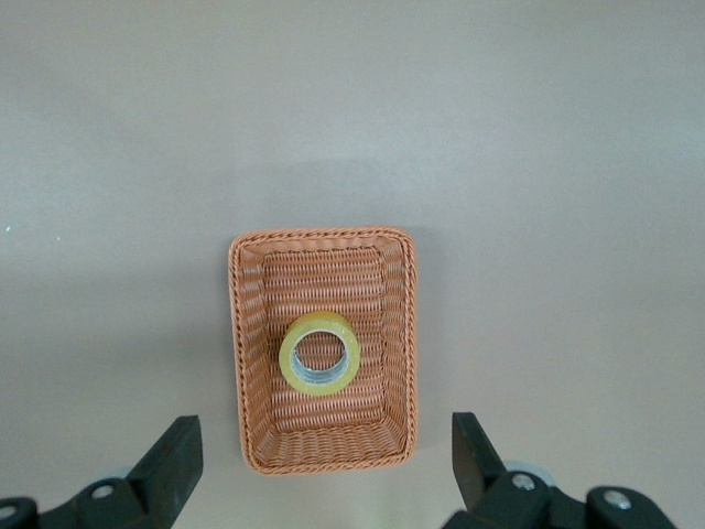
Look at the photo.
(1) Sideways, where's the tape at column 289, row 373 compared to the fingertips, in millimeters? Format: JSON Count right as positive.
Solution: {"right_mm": -76}
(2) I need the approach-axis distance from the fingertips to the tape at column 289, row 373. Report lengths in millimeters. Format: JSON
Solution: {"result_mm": 408}
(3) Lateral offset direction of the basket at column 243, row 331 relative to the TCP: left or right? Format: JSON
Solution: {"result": "left"}
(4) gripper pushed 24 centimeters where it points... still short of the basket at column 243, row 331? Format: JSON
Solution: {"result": true}
